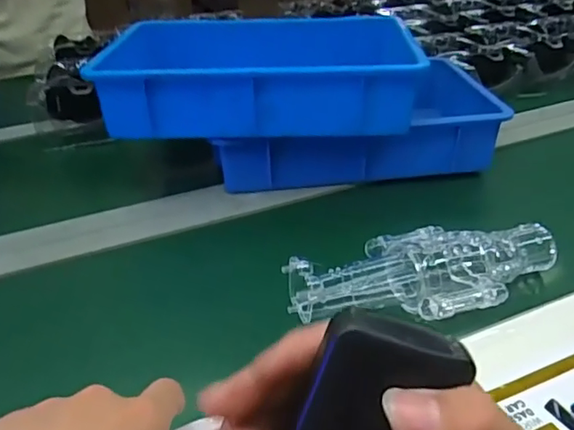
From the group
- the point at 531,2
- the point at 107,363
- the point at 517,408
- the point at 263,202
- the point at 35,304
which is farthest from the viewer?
the point at 531,2

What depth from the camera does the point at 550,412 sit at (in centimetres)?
46.3

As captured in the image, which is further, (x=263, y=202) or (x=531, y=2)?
(x=531, y=2)

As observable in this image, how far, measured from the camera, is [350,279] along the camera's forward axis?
21.37 inches

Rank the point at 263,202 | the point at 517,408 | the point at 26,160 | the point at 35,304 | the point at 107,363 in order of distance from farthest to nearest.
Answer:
the point at 26,160 > the point at 263,202 > the point at 107,363 > the point at 35,304 > the point at 517,408

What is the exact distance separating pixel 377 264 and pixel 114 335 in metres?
0.334

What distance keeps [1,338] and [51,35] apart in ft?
2.745

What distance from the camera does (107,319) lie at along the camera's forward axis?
664mm

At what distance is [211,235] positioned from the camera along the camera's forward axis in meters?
0.753

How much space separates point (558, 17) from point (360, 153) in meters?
0.760

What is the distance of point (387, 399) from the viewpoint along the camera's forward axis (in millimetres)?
183

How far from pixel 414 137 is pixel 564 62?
1.687 feet

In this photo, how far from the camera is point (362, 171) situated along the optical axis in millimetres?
760

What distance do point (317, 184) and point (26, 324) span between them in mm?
399

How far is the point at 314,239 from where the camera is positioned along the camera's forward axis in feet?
2.735

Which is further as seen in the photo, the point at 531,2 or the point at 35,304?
the point at 531,2

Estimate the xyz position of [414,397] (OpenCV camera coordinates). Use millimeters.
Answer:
(43, 61, 184)

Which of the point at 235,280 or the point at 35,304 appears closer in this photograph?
the point at 35,304

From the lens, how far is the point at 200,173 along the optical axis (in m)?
1.119

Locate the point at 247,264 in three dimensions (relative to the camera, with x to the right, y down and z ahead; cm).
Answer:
(-5.8, 7.1, 79.9)

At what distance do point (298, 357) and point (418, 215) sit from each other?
67.9cm

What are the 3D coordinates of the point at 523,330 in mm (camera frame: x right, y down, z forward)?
(230, 113, 535)

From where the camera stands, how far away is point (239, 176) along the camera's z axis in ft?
2.436
